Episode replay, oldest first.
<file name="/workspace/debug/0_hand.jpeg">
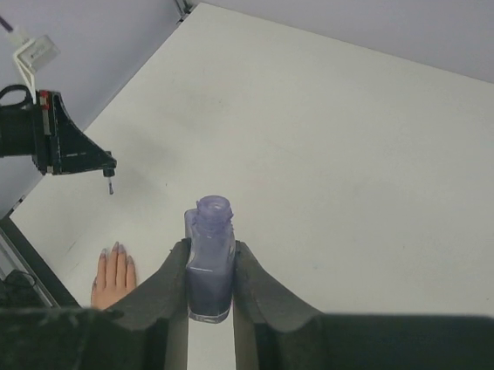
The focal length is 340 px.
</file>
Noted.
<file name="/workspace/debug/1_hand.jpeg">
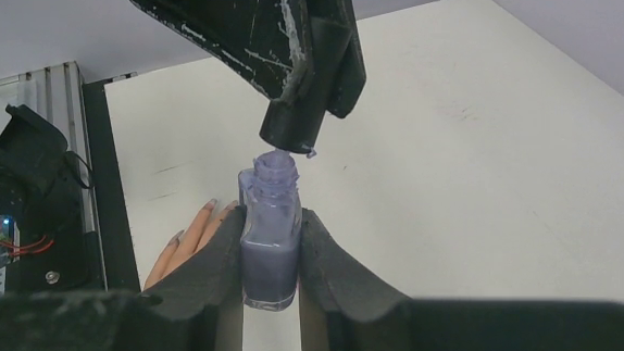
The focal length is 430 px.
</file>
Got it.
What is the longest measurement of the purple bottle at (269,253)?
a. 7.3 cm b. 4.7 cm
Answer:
b.
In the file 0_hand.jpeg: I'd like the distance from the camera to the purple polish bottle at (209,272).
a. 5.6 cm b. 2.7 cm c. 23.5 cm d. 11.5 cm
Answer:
d.
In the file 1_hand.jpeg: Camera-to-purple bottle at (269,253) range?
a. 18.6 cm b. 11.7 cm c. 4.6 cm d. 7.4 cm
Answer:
b.
